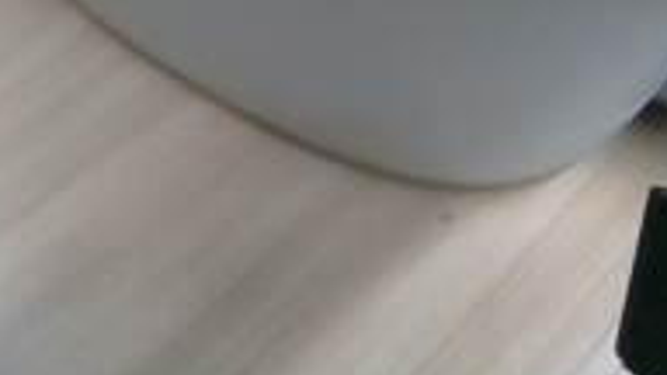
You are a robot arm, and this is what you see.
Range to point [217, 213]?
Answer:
172 millimetres
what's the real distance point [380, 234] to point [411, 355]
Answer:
29 millimetres
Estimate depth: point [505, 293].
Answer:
171 millimetres
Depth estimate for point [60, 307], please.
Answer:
155 millimetres
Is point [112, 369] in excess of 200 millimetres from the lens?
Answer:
no
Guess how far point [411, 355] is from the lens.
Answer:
160 millimetres
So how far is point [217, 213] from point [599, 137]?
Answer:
86 millimetres
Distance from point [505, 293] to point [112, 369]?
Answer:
85 millimetres
